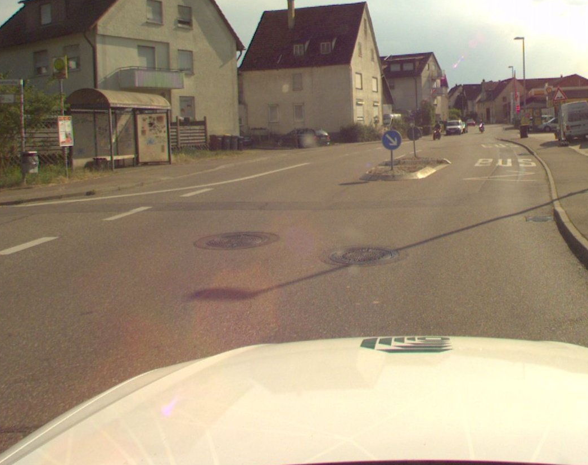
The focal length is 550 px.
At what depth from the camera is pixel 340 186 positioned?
14200mm

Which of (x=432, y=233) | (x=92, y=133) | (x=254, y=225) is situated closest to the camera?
(x=432, y=233)

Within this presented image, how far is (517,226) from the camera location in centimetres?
783

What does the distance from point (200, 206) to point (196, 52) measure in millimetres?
23883

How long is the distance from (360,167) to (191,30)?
57.5ft

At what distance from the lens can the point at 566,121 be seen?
3044cm

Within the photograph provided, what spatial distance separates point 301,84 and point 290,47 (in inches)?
155

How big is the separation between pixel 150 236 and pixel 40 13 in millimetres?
29149

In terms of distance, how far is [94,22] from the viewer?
2803 centimetres

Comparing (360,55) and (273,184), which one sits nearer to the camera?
(273,184)

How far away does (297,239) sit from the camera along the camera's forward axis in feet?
26.3

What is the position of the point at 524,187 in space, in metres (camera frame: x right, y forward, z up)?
(5.59, 12.50, 1.00)

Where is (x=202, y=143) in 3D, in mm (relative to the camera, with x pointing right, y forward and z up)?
(-4510, 29024, 4559)

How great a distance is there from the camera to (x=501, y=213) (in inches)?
355

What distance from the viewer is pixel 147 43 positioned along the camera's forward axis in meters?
30.6

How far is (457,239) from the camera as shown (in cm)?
730

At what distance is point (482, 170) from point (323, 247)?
463 inches

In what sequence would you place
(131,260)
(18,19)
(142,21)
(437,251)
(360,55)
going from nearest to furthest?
1. (437,251)
2. (131,260)
3. (142,21)
4. (18,19)
5. (360,55)

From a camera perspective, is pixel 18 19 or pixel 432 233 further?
pixel 18 19

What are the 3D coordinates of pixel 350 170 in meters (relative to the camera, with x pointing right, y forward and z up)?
(2.00, 18.76, 2.07)

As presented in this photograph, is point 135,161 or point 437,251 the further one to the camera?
point 135,161

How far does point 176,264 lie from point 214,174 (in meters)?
12.5

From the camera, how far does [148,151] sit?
22333 millimetres
